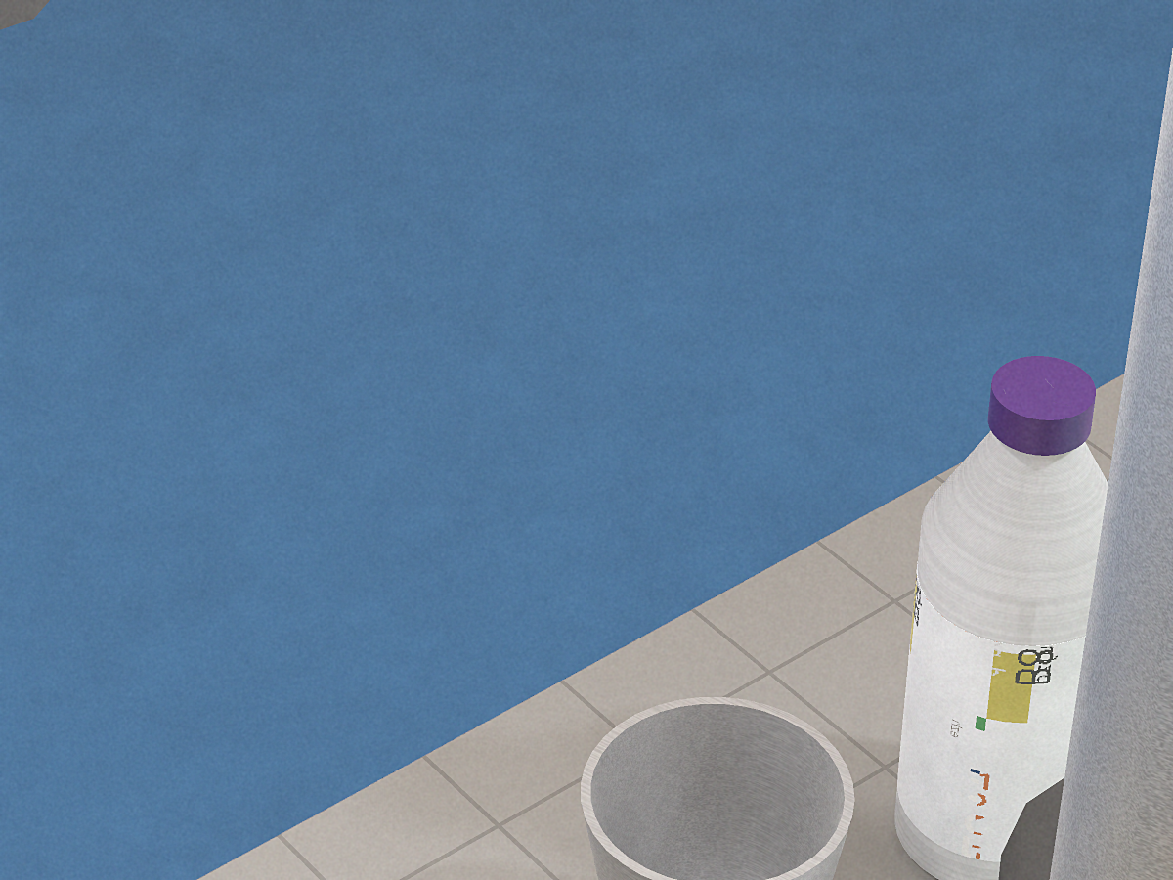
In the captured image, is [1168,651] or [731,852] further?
[731,852]

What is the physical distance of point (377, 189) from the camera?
7.938ft

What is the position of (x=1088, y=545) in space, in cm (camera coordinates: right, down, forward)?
(14.6, 3.1, 95.8)

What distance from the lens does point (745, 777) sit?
1.007 m

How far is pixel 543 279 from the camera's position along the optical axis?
7.659ft

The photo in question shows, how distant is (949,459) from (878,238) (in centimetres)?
25.2

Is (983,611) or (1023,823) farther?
(983,611)

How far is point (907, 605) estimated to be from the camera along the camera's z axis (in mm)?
1143

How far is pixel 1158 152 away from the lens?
0.623 m

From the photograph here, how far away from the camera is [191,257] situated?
2.352 m

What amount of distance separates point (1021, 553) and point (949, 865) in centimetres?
12.9

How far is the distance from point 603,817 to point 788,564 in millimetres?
200

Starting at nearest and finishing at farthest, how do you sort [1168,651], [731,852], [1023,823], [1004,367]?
[1168,651]
[1023,823]
[1004,367]
[731,852]

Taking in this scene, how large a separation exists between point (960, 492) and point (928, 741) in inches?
3.55

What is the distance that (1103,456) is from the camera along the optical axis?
1.207 metres

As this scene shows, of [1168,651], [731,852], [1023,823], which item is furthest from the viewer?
[731,852]

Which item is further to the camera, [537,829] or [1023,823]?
[537,829]

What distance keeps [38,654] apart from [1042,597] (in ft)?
3.858

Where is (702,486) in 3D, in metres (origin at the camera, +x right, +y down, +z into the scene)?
(0.076, 0.031, 2.158)

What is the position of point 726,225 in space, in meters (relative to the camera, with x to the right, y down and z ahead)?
(0.102, -0.156, 2.386)

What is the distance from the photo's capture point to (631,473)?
216.8 centimetres

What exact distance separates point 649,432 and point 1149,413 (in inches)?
61.34

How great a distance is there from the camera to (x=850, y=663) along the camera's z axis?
1120 mm
